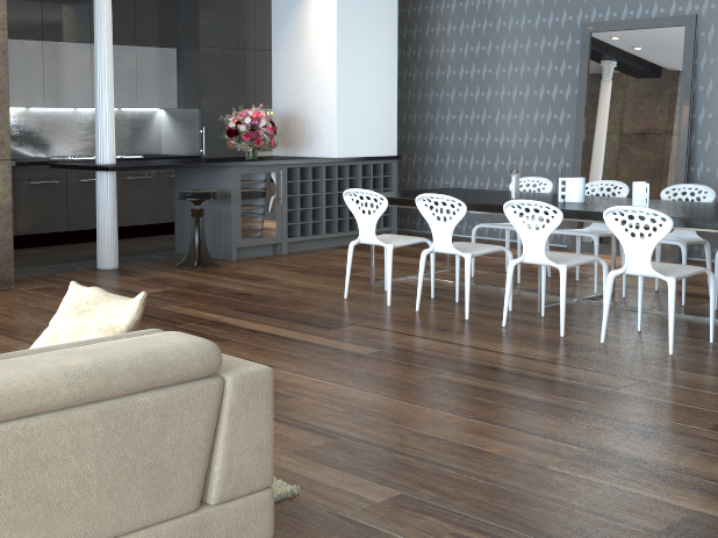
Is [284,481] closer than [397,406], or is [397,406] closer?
[284,481]

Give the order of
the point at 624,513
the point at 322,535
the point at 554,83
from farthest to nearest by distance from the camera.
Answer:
1. the point at 554,83
2. the point at 624,513
3. the point at 322,535

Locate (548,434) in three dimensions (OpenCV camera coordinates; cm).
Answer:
(80, 69, 445)

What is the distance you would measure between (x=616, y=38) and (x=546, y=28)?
843 mm

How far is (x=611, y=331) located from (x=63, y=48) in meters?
7.14

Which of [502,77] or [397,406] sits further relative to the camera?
[502,77]

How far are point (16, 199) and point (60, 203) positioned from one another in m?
0.51

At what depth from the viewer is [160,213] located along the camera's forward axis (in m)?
11.7

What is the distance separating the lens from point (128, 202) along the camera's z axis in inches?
448

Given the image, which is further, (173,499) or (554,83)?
(554,83)

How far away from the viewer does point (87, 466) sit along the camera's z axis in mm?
2676

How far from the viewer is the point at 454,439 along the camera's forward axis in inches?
172

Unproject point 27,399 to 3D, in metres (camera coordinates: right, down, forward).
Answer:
(-0.82, 0.32, 2.53)

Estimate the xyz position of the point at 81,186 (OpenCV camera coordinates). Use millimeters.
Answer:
(-2981, -885, 10925)

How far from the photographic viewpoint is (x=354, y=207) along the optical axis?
7.54m

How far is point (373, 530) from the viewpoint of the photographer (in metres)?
3.40

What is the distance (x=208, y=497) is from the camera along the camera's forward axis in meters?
3.01

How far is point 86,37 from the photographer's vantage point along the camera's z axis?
1123 centimetres

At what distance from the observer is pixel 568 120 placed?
10668 millimetres

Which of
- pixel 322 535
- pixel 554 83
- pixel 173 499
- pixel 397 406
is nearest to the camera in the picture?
pixel 173 499

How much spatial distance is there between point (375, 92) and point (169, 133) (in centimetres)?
298

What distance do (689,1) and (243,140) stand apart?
4398 mm

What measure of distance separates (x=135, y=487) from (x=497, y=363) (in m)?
3.22
